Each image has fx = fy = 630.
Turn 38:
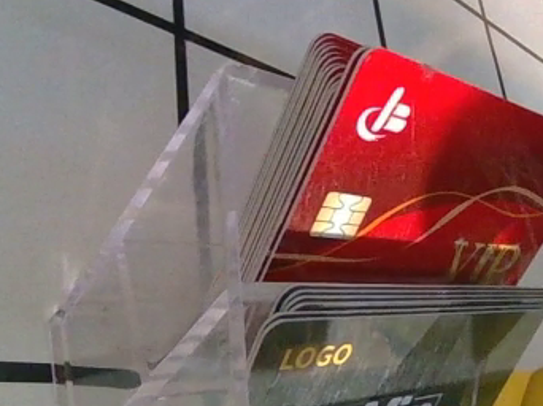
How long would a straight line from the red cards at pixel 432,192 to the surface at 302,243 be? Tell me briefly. roughly 30mm
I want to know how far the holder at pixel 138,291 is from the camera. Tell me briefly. Roughly 138mm from the viewpoint.
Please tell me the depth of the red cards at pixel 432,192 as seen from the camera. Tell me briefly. The camera is 116mm from the red cards at pixel 432,192.
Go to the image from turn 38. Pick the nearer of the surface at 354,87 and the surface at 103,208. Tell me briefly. That would be the surface at 354,87.
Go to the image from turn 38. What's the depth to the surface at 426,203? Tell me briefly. That's 116mm.
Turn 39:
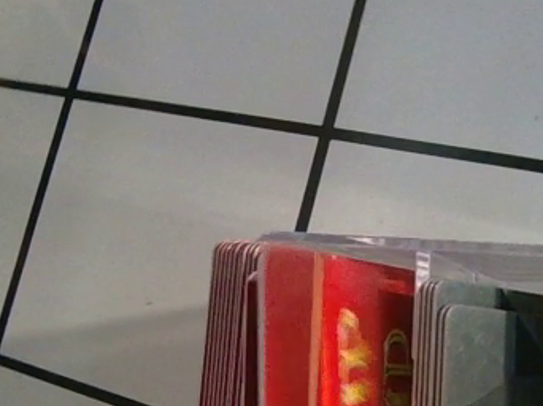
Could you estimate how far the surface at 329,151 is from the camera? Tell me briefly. About 199mm.
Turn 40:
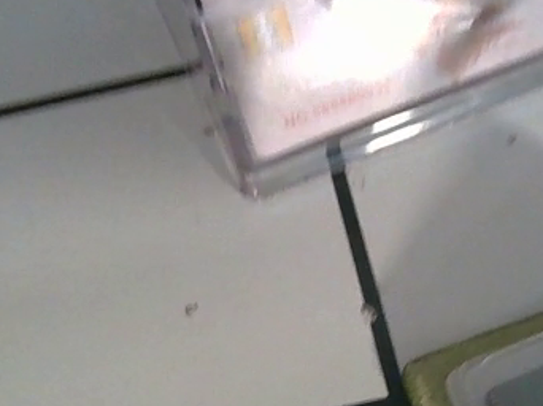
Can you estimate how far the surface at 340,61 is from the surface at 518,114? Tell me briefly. Best guess: 50mm.
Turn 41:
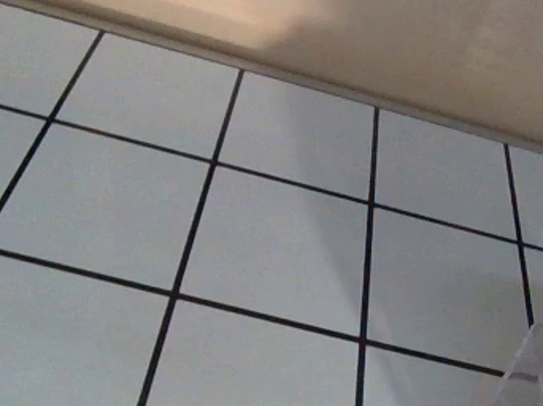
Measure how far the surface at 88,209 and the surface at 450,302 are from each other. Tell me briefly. 206mm or so.
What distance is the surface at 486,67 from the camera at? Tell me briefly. The camera is 465mm from the surface at 486,67.
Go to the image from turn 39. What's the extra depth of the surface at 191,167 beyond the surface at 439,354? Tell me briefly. That's about 95mm.
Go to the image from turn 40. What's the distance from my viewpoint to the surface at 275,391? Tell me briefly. 135mm.
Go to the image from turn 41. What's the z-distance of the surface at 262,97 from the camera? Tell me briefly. Approximately 436mm.
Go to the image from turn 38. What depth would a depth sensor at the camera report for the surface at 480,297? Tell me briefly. Looks like 125mm.
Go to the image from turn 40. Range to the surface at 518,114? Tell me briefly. The surface at 518,114 sits about 160mm away.
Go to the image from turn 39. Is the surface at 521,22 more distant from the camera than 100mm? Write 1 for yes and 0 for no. 1
